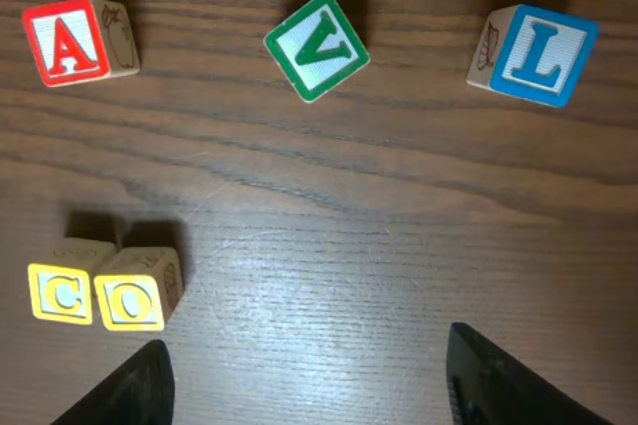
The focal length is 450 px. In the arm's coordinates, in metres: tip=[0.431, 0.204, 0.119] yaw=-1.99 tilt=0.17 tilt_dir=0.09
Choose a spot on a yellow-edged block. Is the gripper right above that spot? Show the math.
Yellow-edged block: pixel (139, 284)
Spot straight below the gripper: (318, 204)
Gap right in the image: about -0.079 m
Gap up in the image: about -0.032 m
Image right, in the arm's axes = (cos(yaw), sin(yaw)) = (cos(-1.99), sin(-1.99)) = (-0.407, -0.913)
Image up, in the arm's axes = (-sin(yaw), cos(yaw)) = (0.913, -0.407)
Move = gap right * image right + gap up * image up = -0.079 * (-0.407, -0.913) + (-0.032) * (0.913, -0.407) = (0.003, 0.085) m
New position = tip + move = (0.431, 0.204) + (0.003, 0.085) = (0.434, 0.289) m
Distance to move = sqrt(0.003^2 + 0.085^2) = 0.085 m
Lined up (within 0.02 m)? 0.085 >= 0.02, so no
